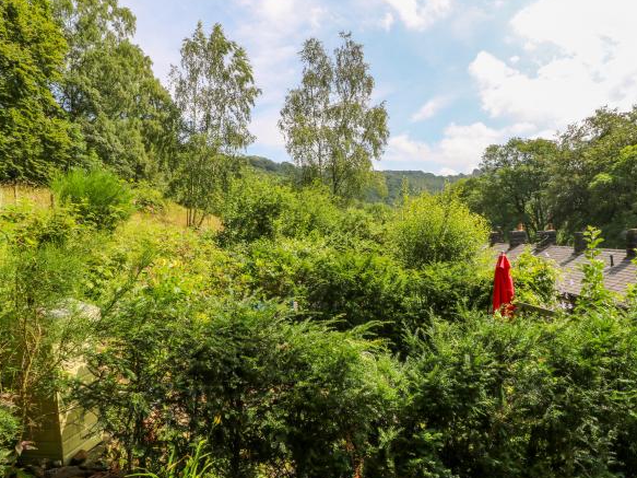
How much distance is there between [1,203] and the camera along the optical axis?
274 inches

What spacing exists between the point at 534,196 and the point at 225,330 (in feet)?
120

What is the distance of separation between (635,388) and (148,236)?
6520mm

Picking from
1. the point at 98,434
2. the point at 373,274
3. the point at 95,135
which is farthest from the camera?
the point at 95,135

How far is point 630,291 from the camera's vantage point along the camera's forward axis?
4.11 m

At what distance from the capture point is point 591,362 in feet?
8.96

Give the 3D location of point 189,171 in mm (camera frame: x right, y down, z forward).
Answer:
(-6042, -3184, 17540)

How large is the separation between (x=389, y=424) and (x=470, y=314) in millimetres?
1298

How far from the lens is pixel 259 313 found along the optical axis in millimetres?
2631

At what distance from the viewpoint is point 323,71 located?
64.4 ft

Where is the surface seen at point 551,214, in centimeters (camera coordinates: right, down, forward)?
(1742, -180, 2731)

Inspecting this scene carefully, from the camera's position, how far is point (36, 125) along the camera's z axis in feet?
45.3

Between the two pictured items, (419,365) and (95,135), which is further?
(95,135)

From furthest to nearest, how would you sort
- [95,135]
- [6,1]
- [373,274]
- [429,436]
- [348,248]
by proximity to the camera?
[95,135] → [6,1] → [348,248] → [373,274] → [429,436]

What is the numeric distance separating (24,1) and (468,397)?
731 inches

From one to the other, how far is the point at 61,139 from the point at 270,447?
53.9 feet

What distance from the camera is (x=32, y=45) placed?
45.3ft

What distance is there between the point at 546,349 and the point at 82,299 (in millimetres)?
3729

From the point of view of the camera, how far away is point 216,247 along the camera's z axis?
336 inches

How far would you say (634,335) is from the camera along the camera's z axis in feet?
9.53

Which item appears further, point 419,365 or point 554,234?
point 554,234

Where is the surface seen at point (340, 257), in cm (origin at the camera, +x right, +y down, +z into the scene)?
(35, 29, 583)

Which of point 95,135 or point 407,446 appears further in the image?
point 95,135
